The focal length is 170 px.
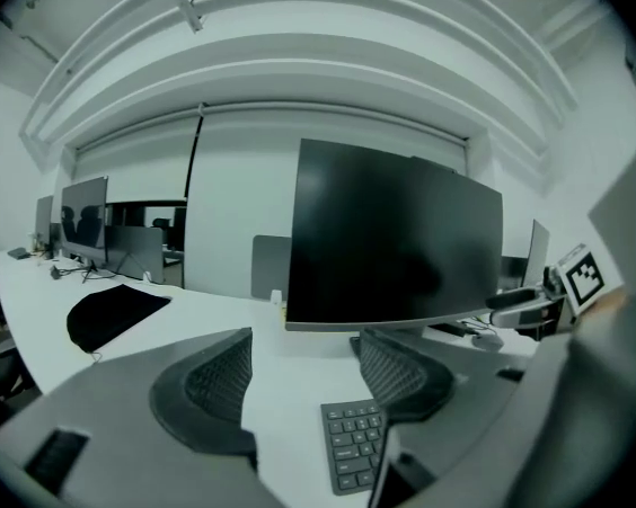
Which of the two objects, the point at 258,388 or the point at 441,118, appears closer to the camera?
the point at 258,388

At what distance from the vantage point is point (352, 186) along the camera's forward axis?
0.267 m

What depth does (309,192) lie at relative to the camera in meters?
0.258

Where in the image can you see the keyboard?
[354, 445]

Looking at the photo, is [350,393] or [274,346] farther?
[274,346]

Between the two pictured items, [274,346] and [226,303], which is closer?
[274,346]

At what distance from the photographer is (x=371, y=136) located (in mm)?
835

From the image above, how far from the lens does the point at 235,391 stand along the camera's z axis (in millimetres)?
69

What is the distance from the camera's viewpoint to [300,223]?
261mm

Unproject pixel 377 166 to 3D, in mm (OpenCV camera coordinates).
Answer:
(105, -153, 270)

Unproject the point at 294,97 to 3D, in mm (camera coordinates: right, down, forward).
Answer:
(-120, -877, 734)

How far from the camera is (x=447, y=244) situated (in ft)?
0.994

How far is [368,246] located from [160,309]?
0.640 m

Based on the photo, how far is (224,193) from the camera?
807mm

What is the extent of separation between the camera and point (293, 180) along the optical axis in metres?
0.831

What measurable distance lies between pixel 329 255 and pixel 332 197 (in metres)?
0.093

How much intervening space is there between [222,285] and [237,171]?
0.632 metres

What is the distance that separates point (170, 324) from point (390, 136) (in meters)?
1.318
